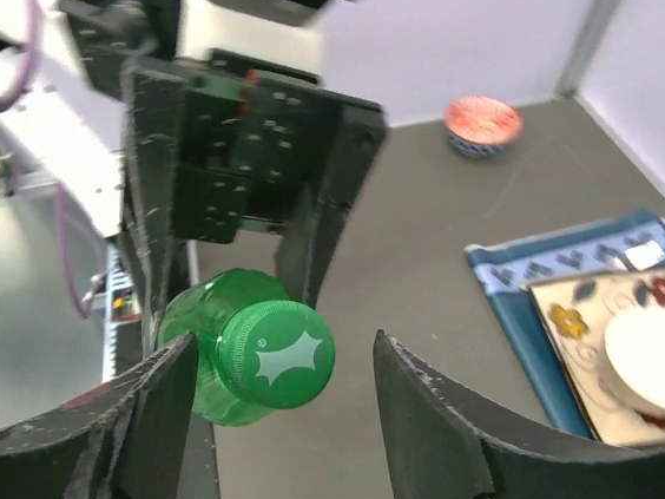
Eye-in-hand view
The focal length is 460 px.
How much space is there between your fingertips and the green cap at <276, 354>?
1.2 in
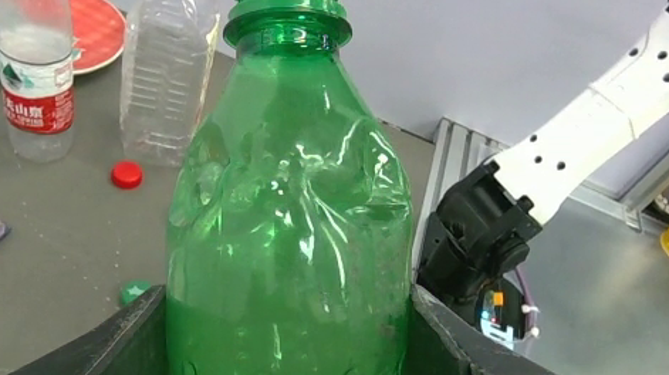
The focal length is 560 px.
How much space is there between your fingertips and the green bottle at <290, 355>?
1.5 in
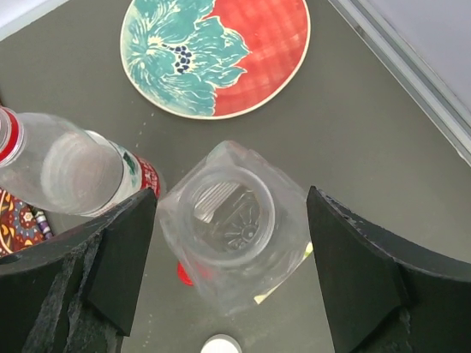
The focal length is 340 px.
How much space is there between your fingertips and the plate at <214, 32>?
11.6 in
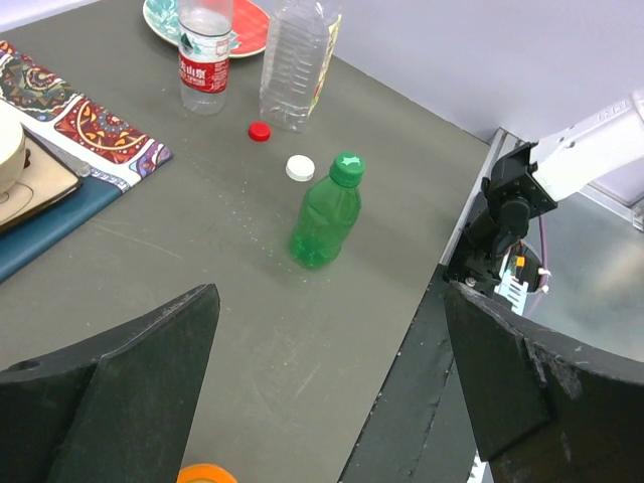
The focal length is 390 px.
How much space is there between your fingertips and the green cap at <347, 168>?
9.0 in
